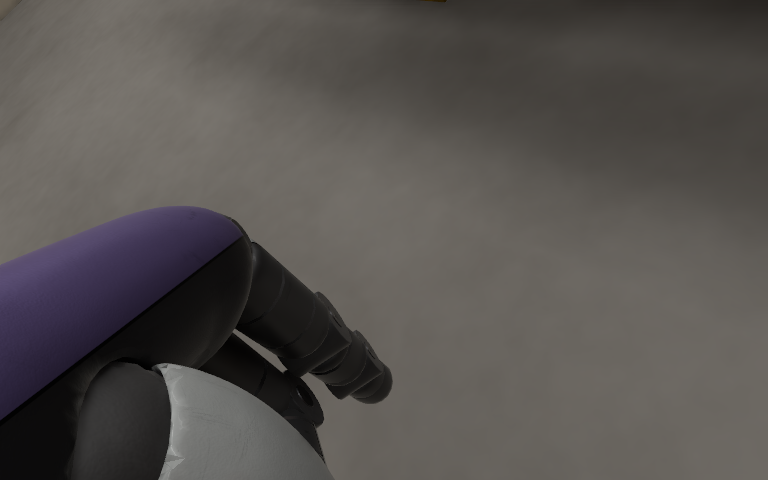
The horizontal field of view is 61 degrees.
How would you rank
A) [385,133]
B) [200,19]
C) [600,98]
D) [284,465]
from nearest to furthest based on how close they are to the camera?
1. [284,465]
2. [600,98]
3. [385,133]
4. [200,19]

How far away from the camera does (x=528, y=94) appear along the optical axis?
1019mm

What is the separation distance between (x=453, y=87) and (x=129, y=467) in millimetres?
1076

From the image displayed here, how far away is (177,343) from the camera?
0.150 m

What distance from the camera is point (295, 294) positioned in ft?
0.812

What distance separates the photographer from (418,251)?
0.945 meters

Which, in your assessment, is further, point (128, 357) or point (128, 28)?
point (128, 28)

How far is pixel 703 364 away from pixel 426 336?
0.330 m

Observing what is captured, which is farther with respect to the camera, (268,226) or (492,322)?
(268,226)

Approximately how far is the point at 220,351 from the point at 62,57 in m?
2.784

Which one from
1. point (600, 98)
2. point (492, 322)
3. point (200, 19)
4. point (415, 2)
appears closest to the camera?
point (492, 322)

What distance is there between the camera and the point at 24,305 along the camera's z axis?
11.7 centimetres

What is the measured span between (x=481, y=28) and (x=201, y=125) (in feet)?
2.413

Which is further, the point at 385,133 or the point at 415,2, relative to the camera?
the point at 415,2

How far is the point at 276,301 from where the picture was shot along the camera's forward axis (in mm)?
238

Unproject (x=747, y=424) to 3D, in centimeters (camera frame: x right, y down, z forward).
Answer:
(33.4, 16.9, 59.7)

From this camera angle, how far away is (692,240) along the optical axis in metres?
0.731

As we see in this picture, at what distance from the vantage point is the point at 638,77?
0.919 m

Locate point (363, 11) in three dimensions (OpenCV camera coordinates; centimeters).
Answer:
(-4.7, -51.9, 147.7)

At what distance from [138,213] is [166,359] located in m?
0.054

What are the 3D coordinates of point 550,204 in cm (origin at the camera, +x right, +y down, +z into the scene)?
(22.2, -4.7, 86.8)

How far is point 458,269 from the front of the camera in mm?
886

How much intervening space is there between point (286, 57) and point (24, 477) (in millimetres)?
1534
